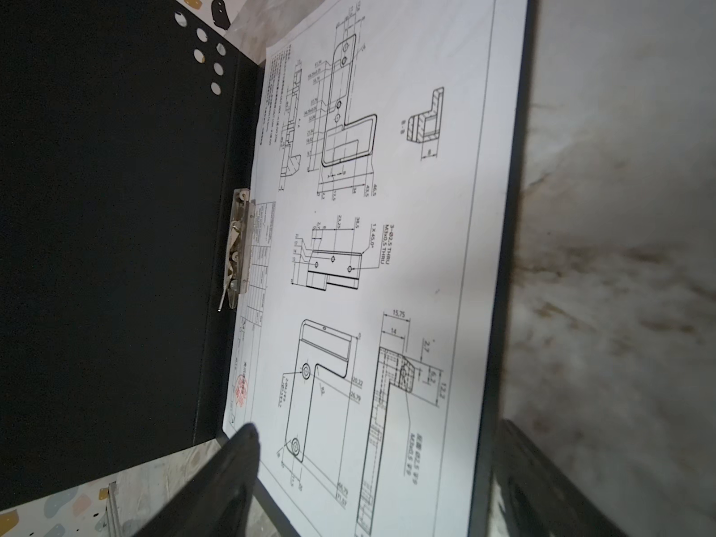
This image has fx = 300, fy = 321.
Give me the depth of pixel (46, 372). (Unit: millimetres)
183 mm, roughly.
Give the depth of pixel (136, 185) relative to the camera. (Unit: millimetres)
About 206 mm.
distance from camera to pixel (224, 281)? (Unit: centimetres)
Estimated at 25.4 cm.
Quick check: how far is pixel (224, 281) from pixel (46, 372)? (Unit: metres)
About 0.108 m apart.
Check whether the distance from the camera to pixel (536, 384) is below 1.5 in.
nope
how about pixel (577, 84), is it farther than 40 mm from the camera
yep
